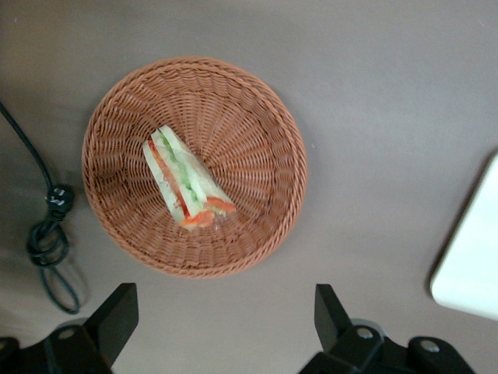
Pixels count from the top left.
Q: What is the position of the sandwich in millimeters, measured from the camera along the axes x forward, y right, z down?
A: (340, -74, -3)
